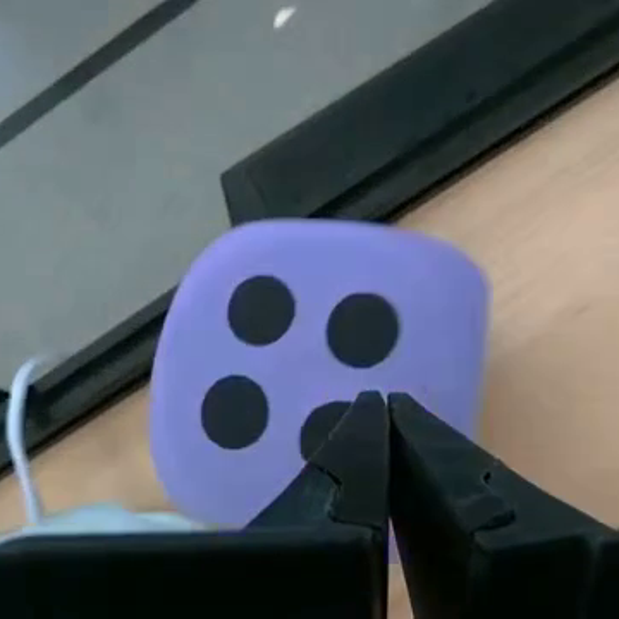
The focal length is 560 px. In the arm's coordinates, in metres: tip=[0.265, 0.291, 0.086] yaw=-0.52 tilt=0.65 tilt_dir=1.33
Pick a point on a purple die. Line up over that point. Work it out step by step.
Purple die: at (296, 346)
Spot straight below the gripper: (417, 439)
Gap right in the picture ≈ -0.023 m
Gap up in the picture ≈ 0.018 m
Picture right, in the arm's axes = (cos(yaw), sin(yaw)) = (cos(-0.52), sin(-0.52)) = (0.868, -0.497)
Picture up, in the arm's axes = (-sin(yaw), cos(yaw)) = (0.497, 0.868)
Move = gap right × picture right + gap up × picture up = -0.023 × (0.868, -0.497) + 0.018 × (0.497, 0.868) = (-0.011, 0.027) m
Target = tip + move = (0.265, 0.291) + (-0.011, 0.027) = (0.254, 0.318) m
Distance to move = √((-0.011)² + 0.027²) = 0.029 m
Lined up already (within 0.02 m)? 0.029 ≥ 0.02, so no
